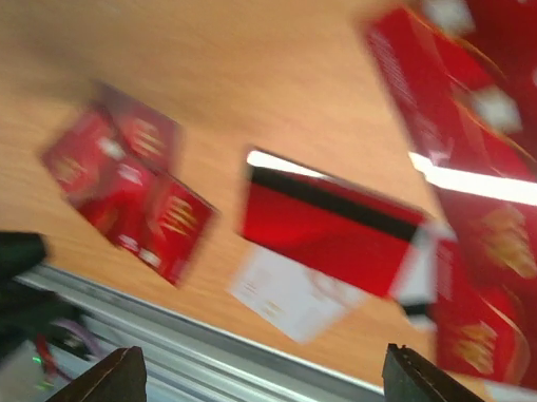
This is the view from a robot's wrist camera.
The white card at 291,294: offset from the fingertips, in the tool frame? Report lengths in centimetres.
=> 1.5 centimeters to the right, 6.6 centimeters down and 12.2 centimeters forward
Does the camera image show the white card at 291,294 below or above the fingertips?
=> above
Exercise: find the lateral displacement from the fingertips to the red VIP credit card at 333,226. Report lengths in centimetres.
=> 3.2 centimeters to the right
